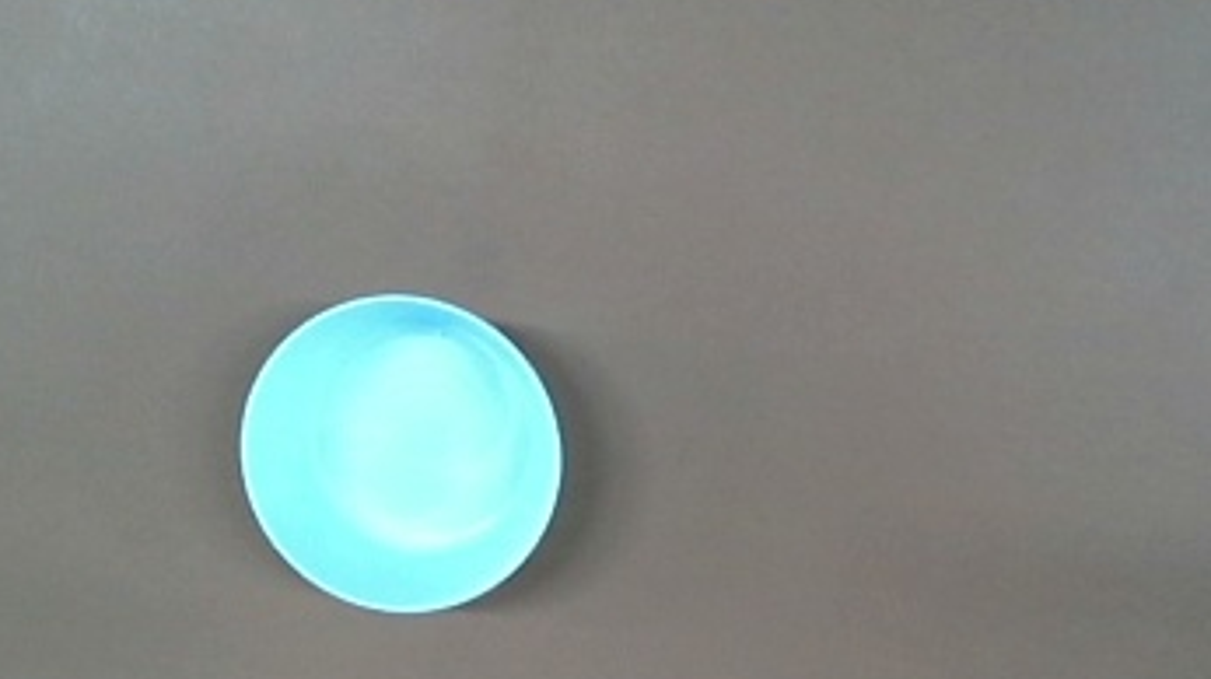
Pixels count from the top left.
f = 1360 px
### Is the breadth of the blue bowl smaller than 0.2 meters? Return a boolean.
True

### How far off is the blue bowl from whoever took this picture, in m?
0.539 meters

